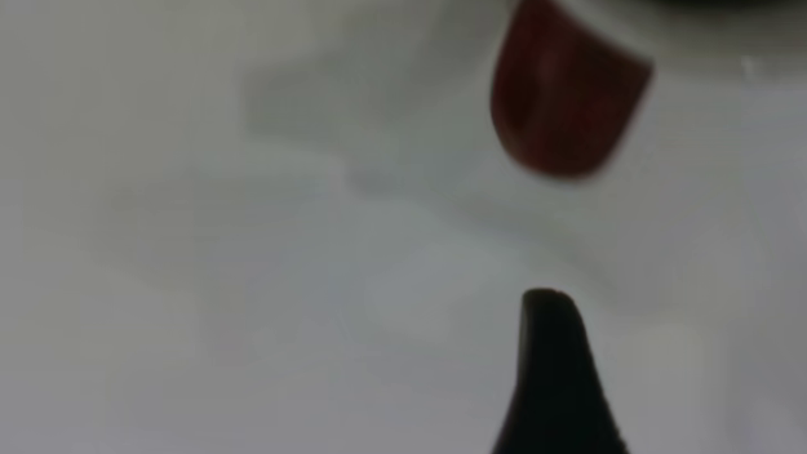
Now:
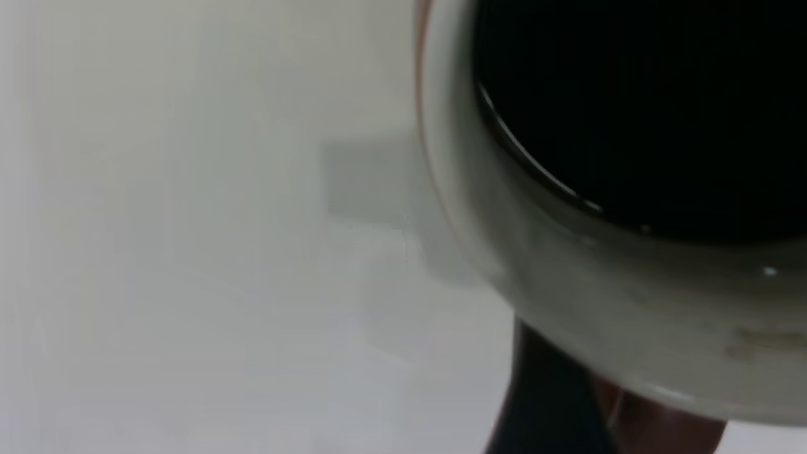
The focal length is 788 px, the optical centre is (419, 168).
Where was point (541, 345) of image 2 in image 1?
on the gripper
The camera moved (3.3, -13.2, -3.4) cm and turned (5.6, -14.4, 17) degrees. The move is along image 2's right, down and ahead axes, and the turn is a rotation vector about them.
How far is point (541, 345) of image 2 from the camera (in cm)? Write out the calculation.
Match in image 1: it moves with the camera, so can't triangulate
Depth by eye ≈ 10.7 cm
